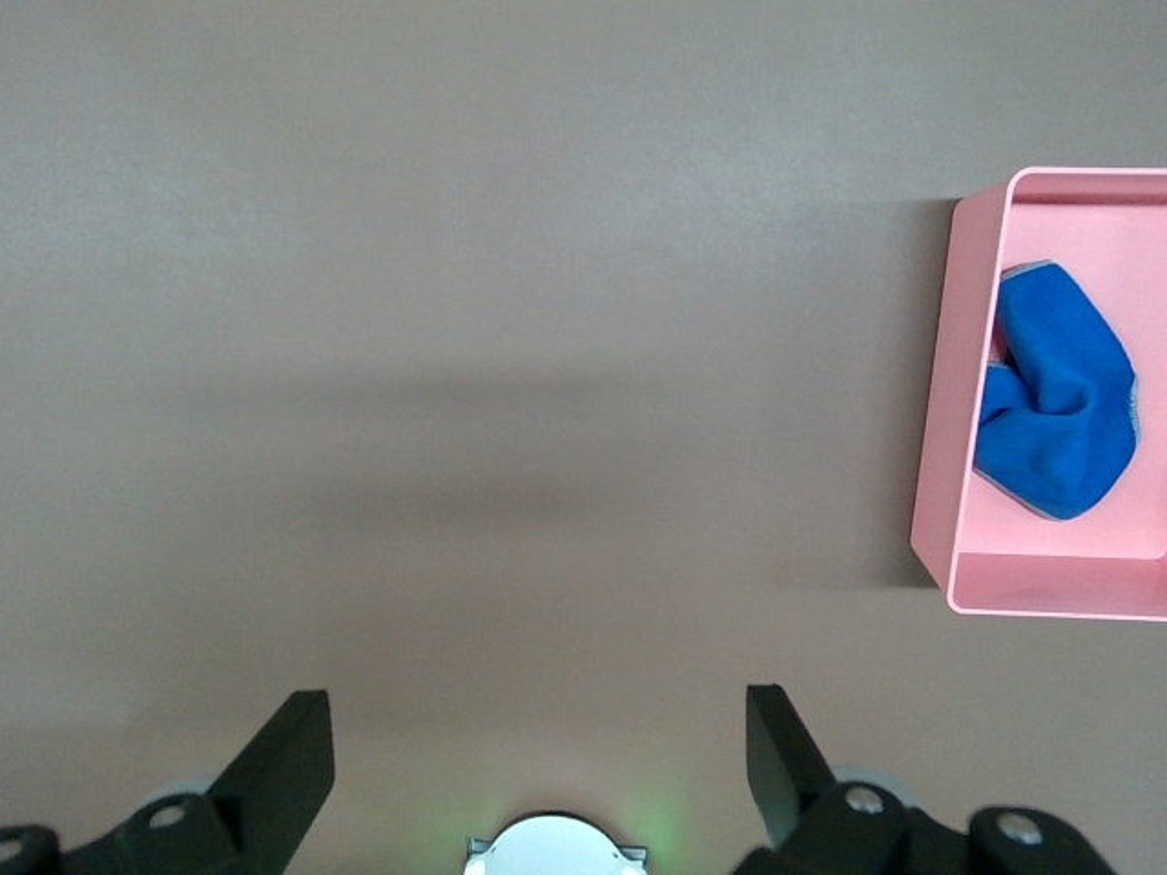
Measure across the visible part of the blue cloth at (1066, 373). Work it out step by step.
Real span ≈ 18.5 cm
Edges: (1044, 515), (1080, 288)
Apparent span = √((1080 − 1044)² + (515 − 288)²) = 230 px
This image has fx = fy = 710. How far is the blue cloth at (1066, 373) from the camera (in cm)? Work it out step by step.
Depth = focal length × real span / apparent span = 710 × 18.5 / 230 = 57.1 cm
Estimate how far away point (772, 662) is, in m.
0.662
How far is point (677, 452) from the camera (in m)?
0.621
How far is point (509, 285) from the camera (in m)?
0.595
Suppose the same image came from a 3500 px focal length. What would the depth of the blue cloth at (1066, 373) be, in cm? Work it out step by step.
Depth = focal length × real span / apparent span = 3500 × 18.5 / 230 = 281.5 cm
